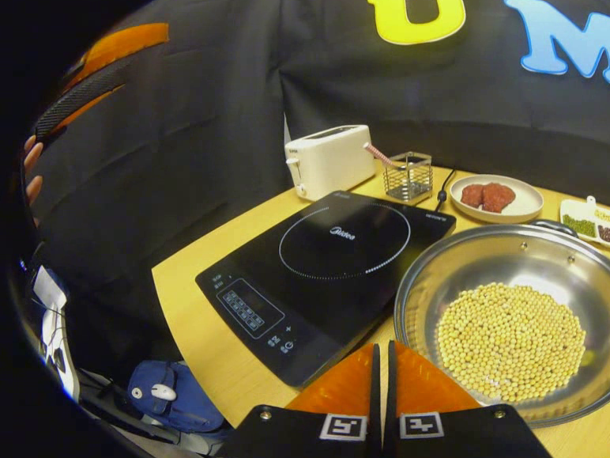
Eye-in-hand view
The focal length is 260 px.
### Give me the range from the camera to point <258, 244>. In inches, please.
15.3

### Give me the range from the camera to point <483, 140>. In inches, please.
19.3

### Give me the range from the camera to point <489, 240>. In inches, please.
9.3

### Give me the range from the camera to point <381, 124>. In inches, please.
28.6

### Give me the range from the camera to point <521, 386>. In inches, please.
4.7

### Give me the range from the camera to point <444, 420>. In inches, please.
2.0

